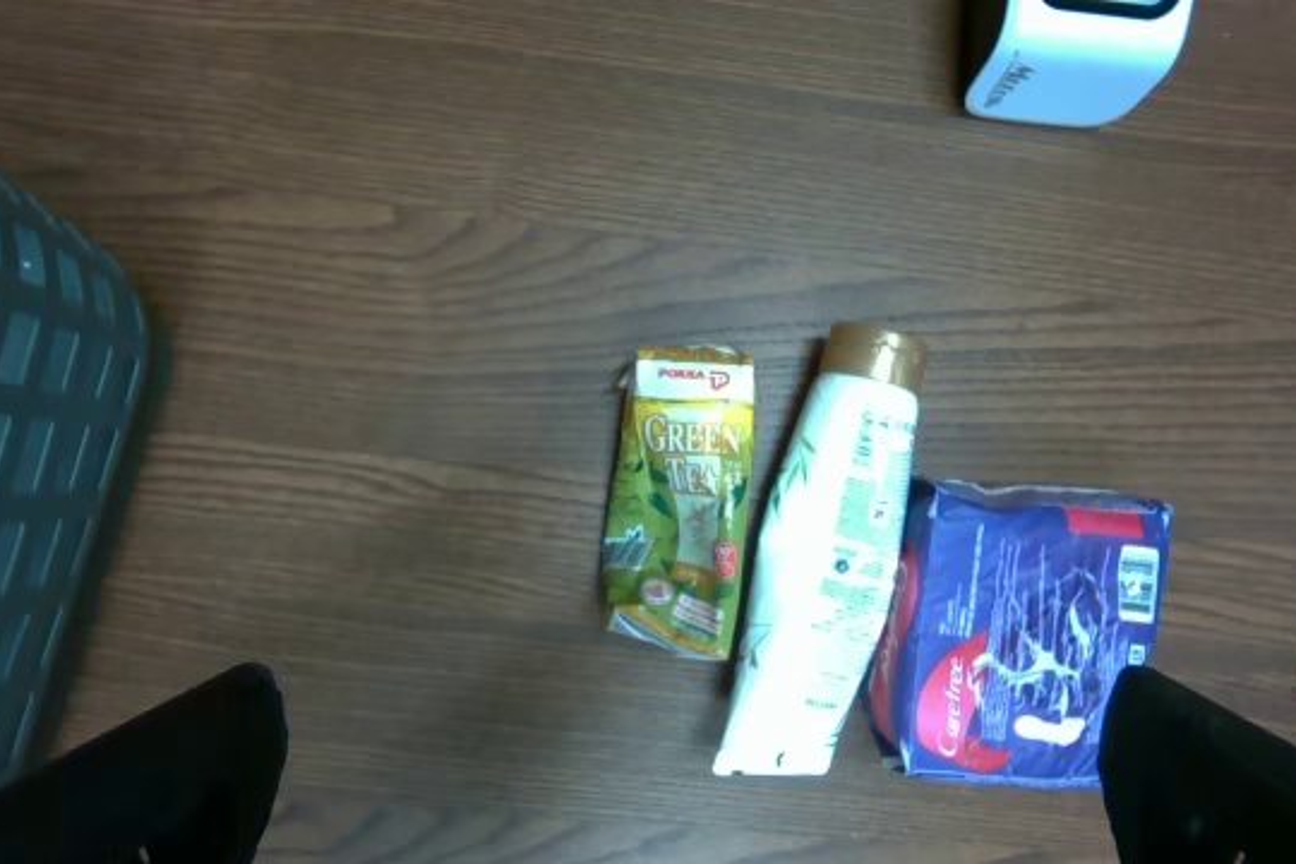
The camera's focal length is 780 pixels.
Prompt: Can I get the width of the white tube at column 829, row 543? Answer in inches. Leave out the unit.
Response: 2.4

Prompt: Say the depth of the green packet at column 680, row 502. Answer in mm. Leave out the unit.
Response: 340

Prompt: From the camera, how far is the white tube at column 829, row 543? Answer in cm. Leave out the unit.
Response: 35.5

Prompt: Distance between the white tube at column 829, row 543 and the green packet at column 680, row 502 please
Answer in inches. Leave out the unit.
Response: 2.8

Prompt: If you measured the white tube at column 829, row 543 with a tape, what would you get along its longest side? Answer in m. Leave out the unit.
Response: 0.206

